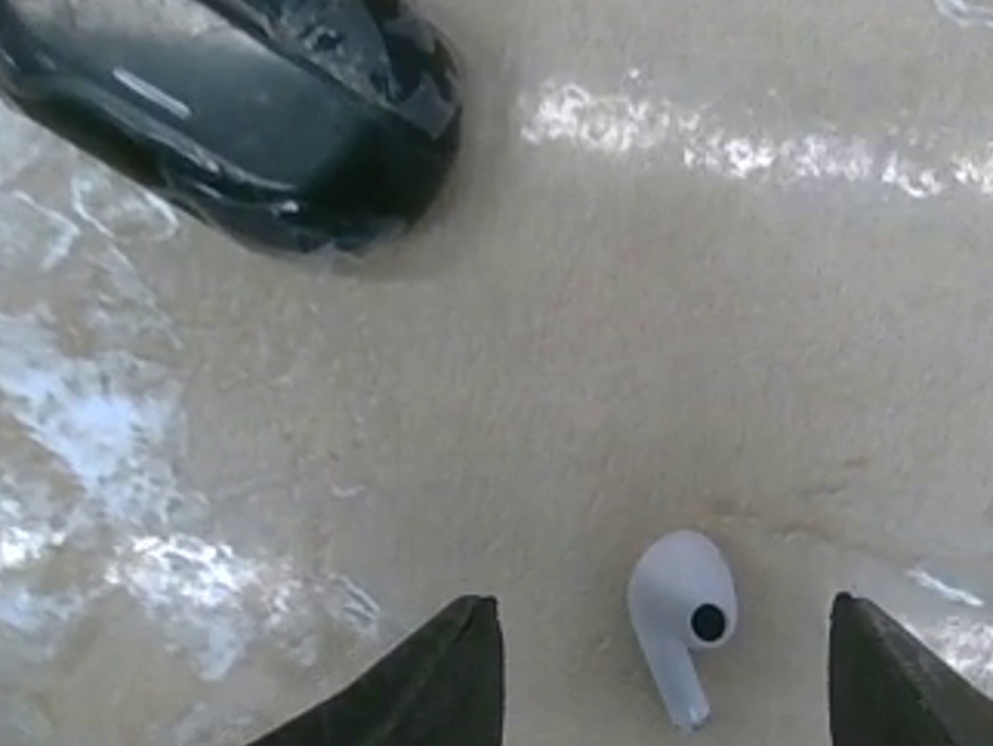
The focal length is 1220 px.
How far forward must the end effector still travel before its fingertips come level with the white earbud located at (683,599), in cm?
Roughly 2.1 cm.
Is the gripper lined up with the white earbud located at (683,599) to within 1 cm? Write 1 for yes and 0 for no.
0
